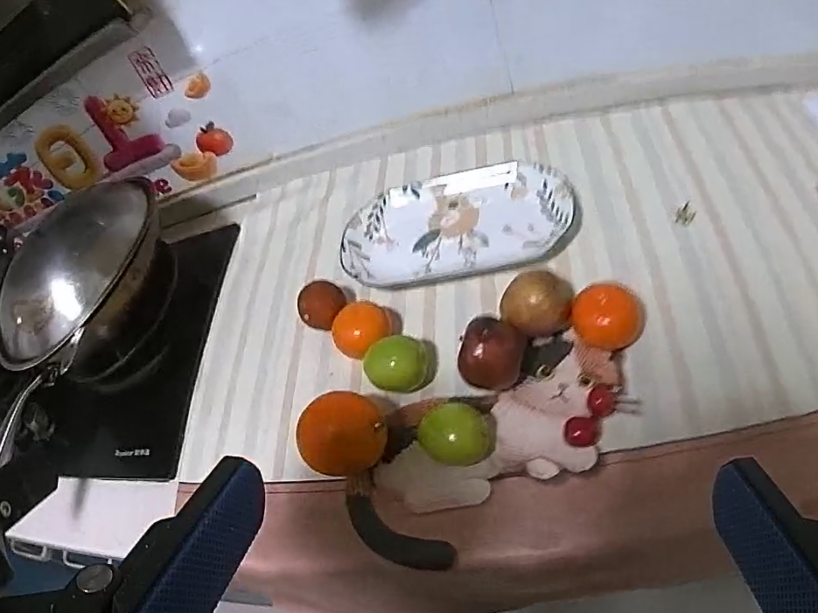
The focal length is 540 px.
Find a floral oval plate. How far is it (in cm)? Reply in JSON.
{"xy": [503, 215], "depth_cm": 62.7}
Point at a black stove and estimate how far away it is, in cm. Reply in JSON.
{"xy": [124, 428], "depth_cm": 57.6}
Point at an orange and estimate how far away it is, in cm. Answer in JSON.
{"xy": [343, 432], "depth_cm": 44.5}
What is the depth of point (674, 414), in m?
0.45
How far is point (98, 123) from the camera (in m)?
0.65
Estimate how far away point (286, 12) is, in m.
0.57
